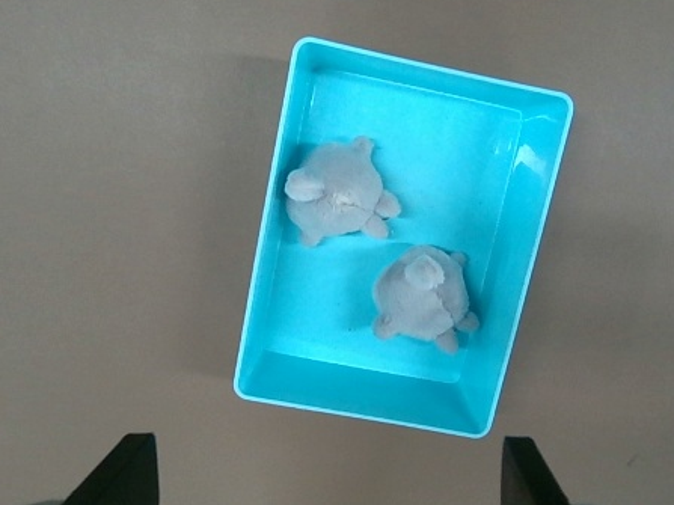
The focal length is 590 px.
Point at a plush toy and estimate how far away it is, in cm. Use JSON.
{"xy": [337, 193], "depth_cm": 52.7}
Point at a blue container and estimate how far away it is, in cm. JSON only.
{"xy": [468, 153], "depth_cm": 60.3}
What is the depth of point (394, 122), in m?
0.593
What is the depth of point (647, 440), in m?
0.671
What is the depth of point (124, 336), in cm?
61.8
